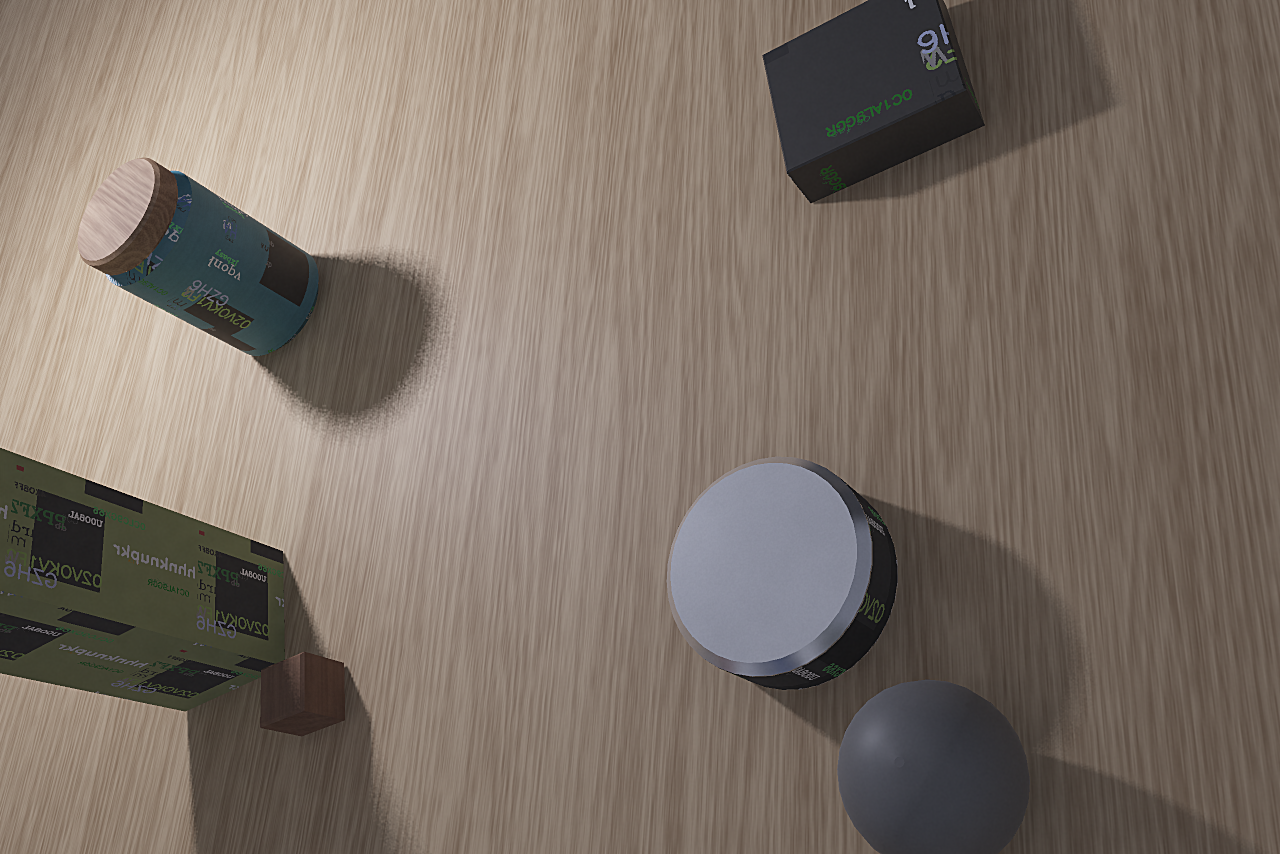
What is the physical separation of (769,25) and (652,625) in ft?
1.008

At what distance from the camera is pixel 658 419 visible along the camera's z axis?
52.1 cm

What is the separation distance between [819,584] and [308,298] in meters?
0.401

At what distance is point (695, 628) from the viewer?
0.430 meters

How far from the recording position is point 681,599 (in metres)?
0.438

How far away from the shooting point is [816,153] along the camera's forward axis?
494mm

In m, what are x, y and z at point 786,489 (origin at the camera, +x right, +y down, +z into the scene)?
(0.055, 0.024, 0.431)

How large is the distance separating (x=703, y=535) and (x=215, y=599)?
0.271 m

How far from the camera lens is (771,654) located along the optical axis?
40.9 centimetres

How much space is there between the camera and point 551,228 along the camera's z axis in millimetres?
607

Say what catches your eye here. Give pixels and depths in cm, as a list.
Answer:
- jar (198, 257): 62.4 cm
- block (302, 694): 53.7 cm

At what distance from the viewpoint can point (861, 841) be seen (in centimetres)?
40.3

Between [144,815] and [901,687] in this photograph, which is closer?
[901,687]

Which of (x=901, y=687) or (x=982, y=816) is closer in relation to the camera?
(x=982, y=816)

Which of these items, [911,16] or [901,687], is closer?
[901,687]

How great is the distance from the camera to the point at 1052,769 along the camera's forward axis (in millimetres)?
379

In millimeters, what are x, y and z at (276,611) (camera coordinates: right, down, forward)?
(-191, 97, 602)

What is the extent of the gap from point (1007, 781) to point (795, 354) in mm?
208
